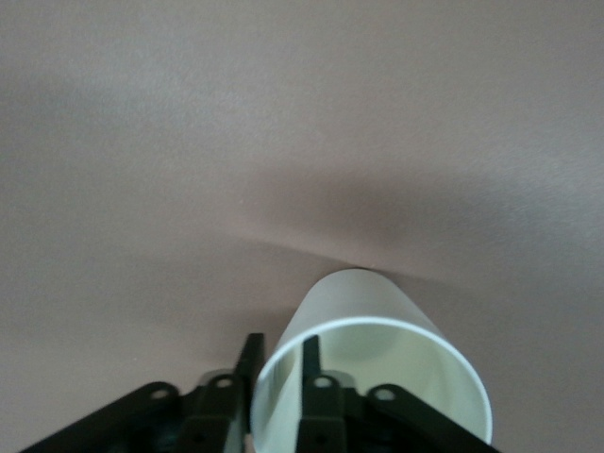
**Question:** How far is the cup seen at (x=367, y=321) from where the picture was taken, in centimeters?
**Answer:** 11 centimeters

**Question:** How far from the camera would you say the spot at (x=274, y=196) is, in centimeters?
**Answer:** 19 centimeters

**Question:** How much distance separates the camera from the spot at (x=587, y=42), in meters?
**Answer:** 0.17 meters

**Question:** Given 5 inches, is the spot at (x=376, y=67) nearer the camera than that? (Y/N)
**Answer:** N

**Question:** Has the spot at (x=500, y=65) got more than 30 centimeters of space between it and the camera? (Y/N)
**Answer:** N

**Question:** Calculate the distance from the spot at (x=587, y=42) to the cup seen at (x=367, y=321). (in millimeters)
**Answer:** 168 millimeters

